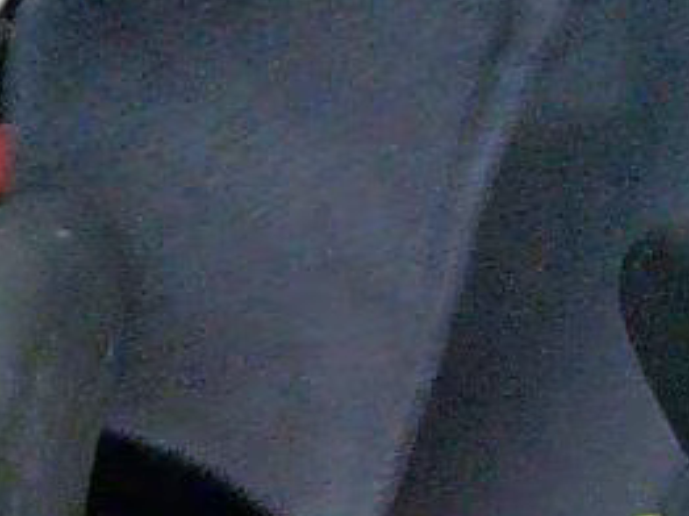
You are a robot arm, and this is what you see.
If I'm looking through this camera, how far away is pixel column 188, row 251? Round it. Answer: 4in
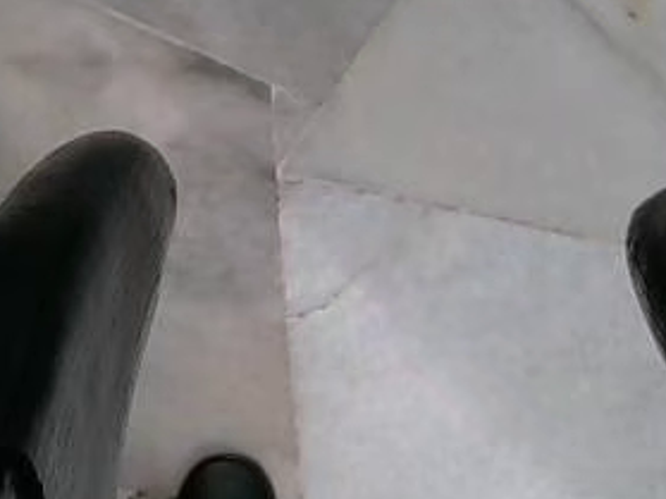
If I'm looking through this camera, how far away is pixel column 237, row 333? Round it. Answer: 25in
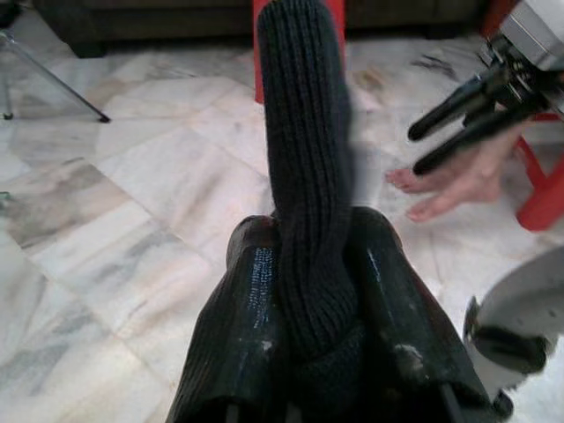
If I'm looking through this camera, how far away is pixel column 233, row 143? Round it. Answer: 46in
